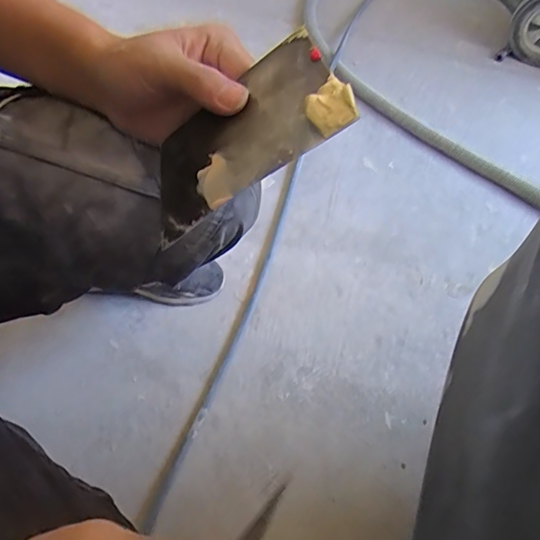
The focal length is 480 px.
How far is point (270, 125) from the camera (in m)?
0.261
